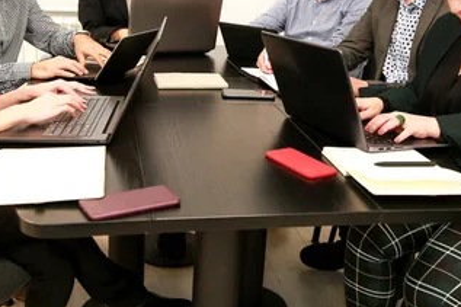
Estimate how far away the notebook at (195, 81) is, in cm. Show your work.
Opposite edges: (154, 81), (226, 81)
True size parallel to the image plane ~ 22.6 cm
Size in pixels = 226 - 154 = 72 px
Focal length ~ 600 px
Distance from the camera = focal length * true size / size in pixels = 600 * 22.6 / 72 = 188.3 cm
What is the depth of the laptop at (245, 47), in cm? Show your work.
Opposite edges: (219, 31), (272, 31)
True size parallel to the image plane ~ 20.1 cm
Size in pixels = 272 - 219 = 53 px
Distance from the camera = focal length * true size / size in pixels = 600 * 20.1 / 53 = 227.5 cm
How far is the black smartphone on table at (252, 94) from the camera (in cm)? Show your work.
Opposite edges: (222, 93), (275, 95)
True size parallel to the image plane ~ 15.6 cm
Size in pixels = sqrt((275 - 222)**2 + (95 - 93)**2) = 53 px
Distance from the camera = focal length * true size / size in pixels = 600 * 15.6 / 53 = 176.6 cm
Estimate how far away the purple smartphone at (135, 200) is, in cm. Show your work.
Opposite edges: (82, 211), (175, 194)
True size parallel to the image plane ~ 15.2 cm
Size in pixels = sqrt((175 - 82)**2 + (211 - 194)**2) = 95 px
Distance from the camera = focal length * true size / size in pixels = 600 * 15.2 / 95 = 96.0 cm
